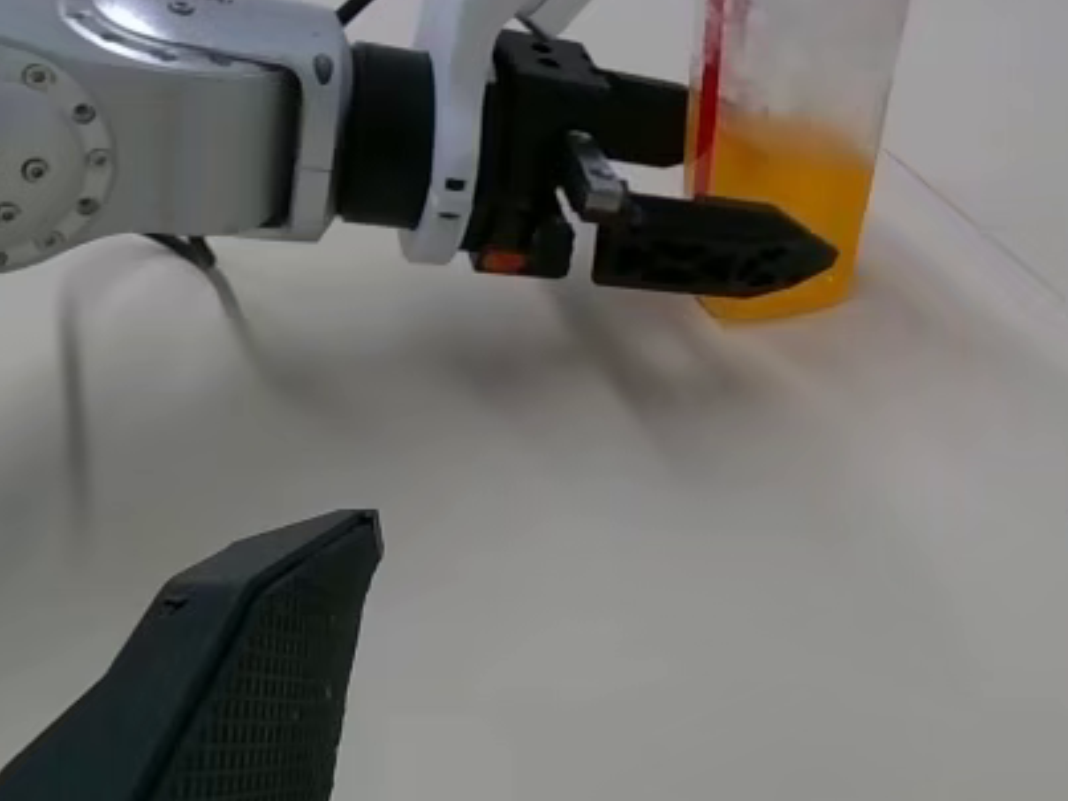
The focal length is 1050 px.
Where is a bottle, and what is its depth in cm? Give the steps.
Location: (793, 64)
Edges: (699, 54), (894, 75)
Size in pixels = √((894 − 699)² + (75 − 54)²) = 196 px
Real size ≈ 5.9 cm
Depth = focal length × real size ÷ size in pixels = 1050 × 5.9 ÷ 196 = 31.6 cm
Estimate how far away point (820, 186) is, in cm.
32.1
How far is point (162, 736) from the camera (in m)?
0.06
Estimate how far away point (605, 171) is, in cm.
27.3
